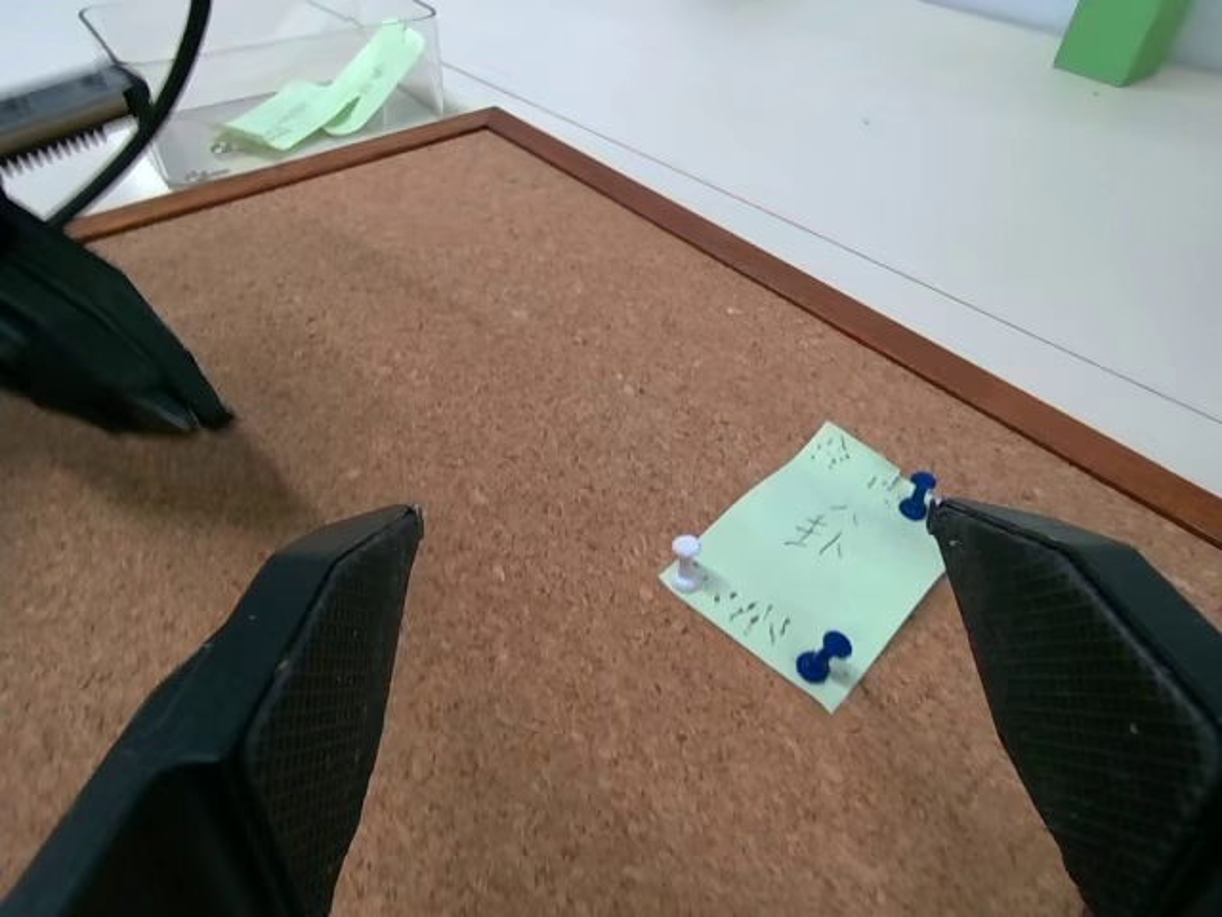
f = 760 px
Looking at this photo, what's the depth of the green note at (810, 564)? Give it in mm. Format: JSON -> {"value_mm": 184}
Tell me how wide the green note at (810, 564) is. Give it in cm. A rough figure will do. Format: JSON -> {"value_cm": 5}
